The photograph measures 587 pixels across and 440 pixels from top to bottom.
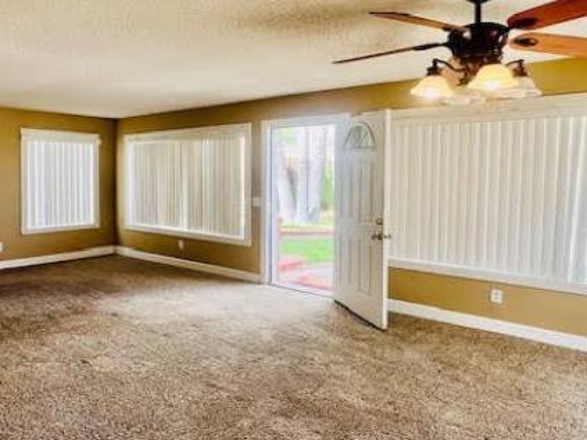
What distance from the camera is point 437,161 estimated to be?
434 cm

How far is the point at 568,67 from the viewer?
3.58 meters

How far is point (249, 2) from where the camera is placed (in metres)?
2.46

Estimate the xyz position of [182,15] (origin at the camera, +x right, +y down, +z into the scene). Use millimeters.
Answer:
(-654, -1208, 2698)

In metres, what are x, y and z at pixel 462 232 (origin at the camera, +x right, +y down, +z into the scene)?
(1.54, 0.10, 4.24)

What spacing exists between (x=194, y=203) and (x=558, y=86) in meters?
4.71

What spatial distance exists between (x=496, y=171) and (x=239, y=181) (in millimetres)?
3238

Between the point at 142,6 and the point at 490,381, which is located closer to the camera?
the point at 142,6

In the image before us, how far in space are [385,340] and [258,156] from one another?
2.95 meters

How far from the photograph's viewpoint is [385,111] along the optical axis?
413 centimetres

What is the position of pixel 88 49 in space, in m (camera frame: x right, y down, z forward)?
(-1.52, -1.27, 3.41)

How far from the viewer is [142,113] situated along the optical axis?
708cm

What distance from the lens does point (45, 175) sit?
691 centimetres

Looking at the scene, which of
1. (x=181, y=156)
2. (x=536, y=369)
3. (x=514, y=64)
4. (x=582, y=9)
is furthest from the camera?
(x=181, y=156)

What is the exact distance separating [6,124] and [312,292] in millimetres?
4814

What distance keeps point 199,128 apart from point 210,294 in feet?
8.09

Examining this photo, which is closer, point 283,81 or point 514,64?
point 514,64

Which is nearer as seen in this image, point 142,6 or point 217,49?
point 142,6

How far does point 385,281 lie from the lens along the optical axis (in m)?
4.16

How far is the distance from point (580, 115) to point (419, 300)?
7.01ft

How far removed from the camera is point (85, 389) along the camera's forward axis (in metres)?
3.00

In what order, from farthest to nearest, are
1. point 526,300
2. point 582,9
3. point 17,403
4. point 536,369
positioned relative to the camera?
point 526,300 > point 536,369 > point 17,403 > point 582,9

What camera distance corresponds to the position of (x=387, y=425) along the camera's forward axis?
8.59ft
